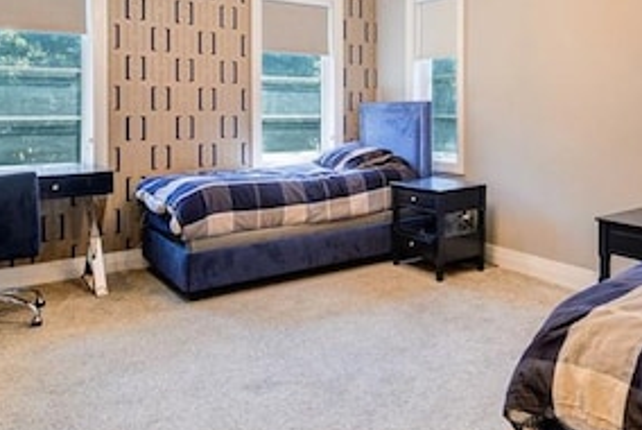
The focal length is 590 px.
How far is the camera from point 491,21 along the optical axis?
422cm

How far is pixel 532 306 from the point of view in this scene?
3.53 metres

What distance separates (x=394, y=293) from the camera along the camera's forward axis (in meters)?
3.97

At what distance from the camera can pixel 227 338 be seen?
3.45m

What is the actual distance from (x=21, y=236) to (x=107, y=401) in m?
1.37

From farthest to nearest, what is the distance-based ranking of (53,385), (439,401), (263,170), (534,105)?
1. (263,170)
2. (534,105)
3. (53,385)
4. (439,401)

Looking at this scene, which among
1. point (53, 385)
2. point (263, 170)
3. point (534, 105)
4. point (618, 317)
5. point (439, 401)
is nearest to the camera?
point (618, 317)

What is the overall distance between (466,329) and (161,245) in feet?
7.41

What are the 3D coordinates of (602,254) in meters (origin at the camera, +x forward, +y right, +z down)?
(3.02, 1.53, 0.22)

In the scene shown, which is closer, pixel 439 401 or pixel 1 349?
pixel 439 401

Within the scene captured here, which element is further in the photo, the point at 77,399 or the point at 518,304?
the point at 518,304

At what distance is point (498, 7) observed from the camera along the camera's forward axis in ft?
13.6

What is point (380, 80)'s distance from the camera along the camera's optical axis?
224 inches

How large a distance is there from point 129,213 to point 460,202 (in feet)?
8.21

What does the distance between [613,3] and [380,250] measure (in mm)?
2503

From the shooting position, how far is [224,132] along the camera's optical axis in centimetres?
515

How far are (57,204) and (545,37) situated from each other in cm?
366

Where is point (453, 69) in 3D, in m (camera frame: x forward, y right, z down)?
(4.85, 1.16, -1.26)

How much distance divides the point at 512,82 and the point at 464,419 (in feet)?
8.56

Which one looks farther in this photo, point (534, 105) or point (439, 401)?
point (534, 105)

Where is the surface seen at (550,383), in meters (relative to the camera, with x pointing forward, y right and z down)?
(1.35, 0.53, 0.38)

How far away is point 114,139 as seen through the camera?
4.78m

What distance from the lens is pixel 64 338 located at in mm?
3624
